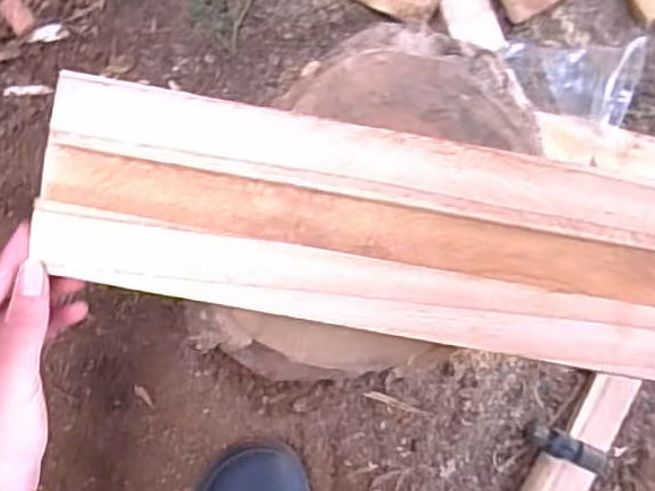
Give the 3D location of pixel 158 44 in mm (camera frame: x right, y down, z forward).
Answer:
(-140, -161, 555)

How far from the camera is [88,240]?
35.3cm

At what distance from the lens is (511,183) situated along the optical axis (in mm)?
384

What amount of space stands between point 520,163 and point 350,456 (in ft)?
0.876

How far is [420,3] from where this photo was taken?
0.536 metres

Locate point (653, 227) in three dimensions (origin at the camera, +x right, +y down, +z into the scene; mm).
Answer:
(167, -8, 390)

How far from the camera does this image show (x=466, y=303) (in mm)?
380

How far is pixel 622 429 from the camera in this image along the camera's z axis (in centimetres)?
60.8

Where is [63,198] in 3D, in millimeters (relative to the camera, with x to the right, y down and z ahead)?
(-144, -25, 360)

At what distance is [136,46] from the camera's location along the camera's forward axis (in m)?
0.556

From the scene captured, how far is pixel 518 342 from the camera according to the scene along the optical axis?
0.382 m

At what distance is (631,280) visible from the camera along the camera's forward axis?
0.401 metres

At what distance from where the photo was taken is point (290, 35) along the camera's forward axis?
549mm

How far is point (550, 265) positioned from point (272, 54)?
27.4cm
